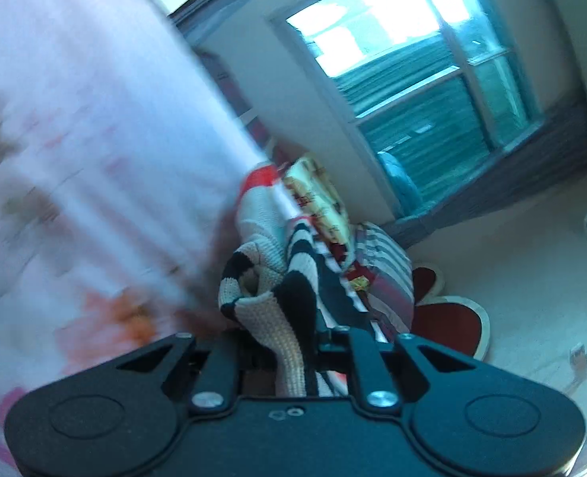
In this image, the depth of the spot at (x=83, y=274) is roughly 0.10m.
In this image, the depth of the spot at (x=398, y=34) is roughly 1.45m.
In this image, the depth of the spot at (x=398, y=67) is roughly 1.56m.
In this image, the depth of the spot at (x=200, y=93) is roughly 0.29m.
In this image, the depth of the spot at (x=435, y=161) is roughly 1.84m.
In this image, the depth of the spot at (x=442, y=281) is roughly 1.83m.
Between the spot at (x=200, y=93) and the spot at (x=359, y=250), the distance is 1.40m.
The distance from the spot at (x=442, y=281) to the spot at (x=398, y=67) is 1.45m.
